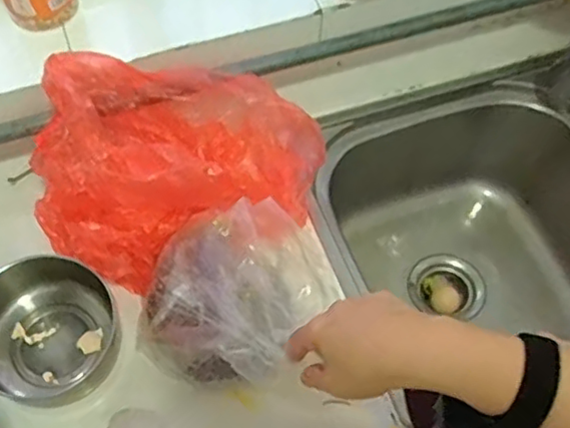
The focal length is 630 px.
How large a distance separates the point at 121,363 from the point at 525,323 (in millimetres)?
608

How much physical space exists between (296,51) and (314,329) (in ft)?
1.336

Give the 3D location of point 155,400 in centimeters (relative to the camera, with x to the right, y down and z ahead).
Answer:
(-13.2, 19.0, 62.2)

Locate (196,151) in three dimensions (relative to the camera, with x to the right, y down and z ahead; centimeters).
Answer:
(-10.6, -7.2, 76.0)

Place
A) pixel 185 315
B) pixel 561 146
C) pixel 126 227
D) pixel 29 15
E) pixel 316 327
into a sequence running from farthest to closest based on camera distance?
pixel 561 146 > pixel 29 15 > pixel 126 227 > pixel 185 315 > pixel 316 327

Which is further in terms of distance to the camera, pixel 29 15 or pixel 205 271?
pixel 29 15

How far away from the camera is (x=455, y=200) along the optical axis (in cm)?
96.5

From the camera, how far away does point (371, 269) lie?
38.08 inches

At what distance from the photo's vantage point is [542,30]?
887 mm

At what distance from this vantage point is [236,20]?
1.140m

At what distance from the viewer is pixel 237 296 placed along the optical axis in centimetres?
58.8

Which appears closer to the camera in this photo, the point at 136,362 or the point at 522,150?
the point at 136,362

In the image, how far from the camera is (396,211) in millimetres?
977

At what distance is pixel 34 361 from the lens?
630 millimetres

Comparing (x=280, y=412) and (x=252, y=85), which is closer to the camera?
(x=280, y=412)

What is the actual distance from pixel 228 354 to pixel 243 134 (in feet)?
0.991

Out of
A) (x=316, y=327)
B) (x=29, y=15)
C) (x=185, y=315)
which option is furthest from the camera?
(x=29, y=15)

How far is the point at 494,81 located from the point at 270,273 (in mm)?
438

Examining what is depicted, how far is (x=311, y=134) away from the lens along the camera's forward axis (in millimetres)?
713

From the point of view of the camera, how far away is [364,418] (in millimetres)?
606

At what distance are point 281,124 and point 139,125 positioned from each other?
15.9cm

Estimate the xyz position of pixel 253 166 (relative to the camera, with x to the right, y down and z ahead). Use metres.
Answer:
(-0.038, -0.054, 0.768)

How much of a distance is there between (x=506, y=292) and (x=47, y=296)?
25.64 inches
